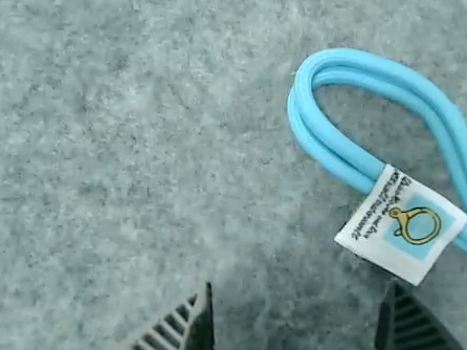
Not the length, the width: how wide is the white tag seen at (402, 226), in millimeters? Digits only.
27
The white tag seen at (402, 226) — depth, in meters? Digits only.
0.139
